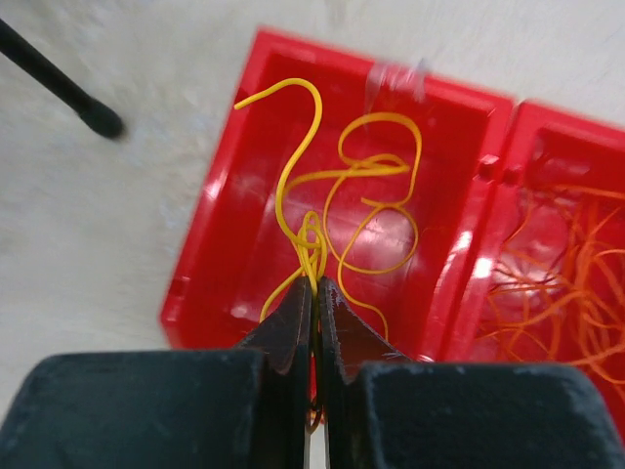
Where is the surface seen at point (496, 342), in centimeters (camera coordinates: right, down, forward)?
(10.6, 6.1, 23.0)

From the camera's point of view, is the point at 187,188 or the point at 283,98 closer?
the point at 283,98

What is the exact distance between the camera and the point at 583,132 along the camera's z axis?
0.160m

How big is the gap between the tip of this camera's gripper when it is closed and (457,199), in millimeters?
79

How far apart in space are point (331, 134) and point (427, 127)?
73mm

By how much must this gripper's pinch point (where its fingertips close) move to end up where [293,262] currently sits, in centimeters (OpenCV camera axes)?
(-1.5, -0.4, 9.3)

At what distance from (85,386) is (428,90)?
168 millimetres

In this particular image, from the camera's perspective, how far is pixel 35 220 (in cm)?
26.0

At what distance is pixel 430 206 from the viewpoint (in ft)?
0.776

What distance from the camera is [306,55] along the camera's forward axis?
6.71 inches

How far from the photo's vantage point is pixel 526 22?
0.243 meters

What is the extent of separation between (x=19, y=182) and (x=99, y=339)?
0.123 metres

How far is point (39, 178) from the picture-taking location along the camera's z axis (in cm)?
26.2

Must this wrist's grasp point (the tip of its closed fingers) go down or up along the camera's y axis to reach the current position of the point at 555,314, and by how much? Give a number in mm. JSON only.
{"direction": "down", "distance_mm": 25}

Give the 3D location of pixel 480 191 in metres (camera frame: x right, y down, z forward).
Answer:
(0.068, -0.021, 0.163)

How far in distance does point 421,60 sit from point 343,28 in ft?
0.182

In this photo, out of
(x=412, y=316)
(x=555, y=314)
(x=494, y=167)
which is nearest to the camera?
(x=494, y=167)

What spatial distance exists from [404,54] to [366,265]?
0.139m

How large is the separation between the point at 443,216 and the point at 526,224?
76 millimetres

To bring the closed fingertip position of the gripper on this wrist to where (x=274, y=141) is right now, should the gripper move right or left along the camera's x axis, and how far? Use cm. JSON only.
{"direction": "left", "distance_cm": 2.4}

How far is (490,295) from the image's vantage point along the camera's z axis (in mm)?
233

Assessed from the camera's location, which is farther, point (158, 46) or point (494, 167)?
point (158, 46)

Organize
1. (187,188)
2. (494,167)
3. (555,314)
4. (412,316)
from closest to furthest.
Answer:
(494,167), (412,316), (555,314), (187,188)

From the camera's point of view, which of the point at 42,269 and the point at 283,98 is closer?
the point at 283,98

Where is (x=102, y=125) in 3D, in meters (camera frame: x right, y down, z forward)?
(-0.140, -0.074, 0.244)

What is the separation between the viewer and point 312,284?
0.433 feet

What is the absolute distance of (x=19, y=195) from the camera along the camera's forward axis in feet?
0.860
